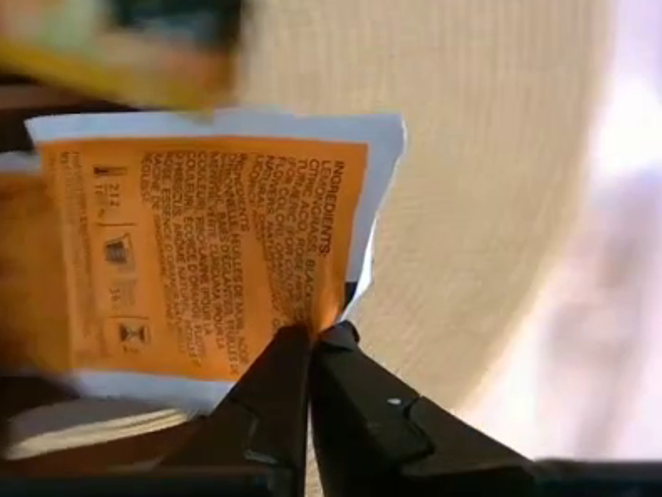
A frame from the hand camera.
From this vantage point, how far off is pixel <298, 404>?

2.9 inches.

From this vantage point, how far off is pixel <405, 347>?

8.5 inches.

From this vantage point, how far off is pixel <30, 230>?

5.5 inches.

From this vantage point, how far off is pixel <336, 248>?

4.4 inches.

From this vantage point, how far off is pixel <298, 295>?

4.5 inches.

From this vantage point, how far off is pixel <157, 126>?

4.6 inches.

